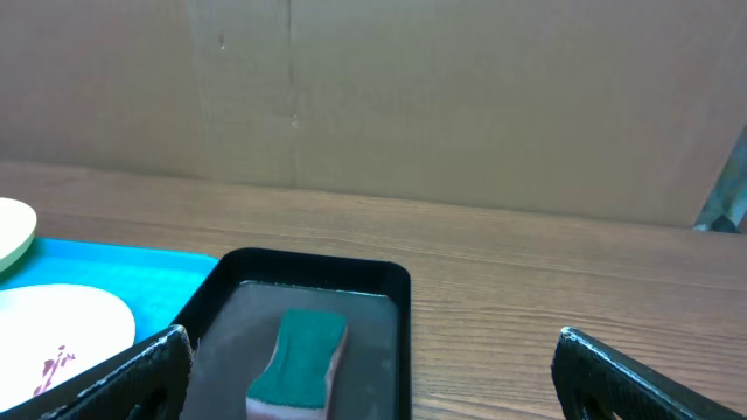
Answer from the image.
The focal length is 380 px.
How far should you strafe to line up with the plate at (65, 321)?
left: 26.3 cm
How far should you strafe to line up with the black tray at (258, 268)?
left: 11.8 cm
How far should you strafe to line up with the sponge?
left: 5.5 cm
How far should you strafe to line up with the turquoise tray at (154, 278)?
left: 22.8 cm
From the fingertips, how far forward (along the gripper axis) is the sponge?
10.7 cm
As viewed from the wrist camera, by how much is the sponge above or below the gripper's line?
down: 14.6 cm
Looking at this photo, what's the depth of the plate at (65, 321)?
32.3 cm
